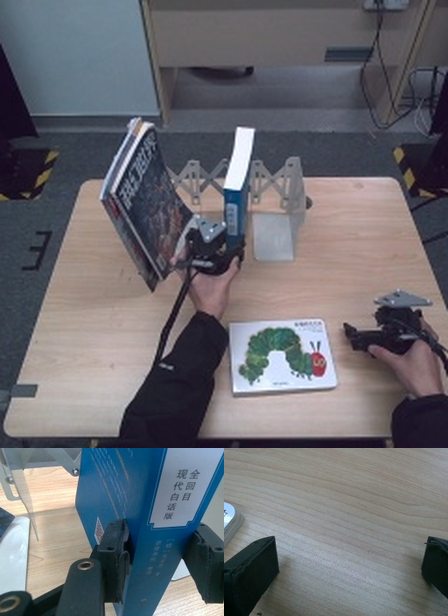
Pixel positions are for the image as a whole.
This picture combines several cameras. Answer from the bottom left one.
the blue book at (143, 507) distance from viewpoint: 2.9 inches
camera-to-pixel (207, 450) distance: 2.3 inches
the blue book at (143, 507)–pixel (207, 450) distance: 1.2 inches
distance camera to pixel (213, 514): 8.6 inches
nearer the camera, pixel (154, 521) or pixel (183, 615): pixel (154, 521)
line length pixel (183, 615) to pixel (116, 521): 5.1 inches
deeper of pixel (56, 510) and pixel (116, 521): pixel (56, 510)
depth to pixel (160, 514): 3.0 inches
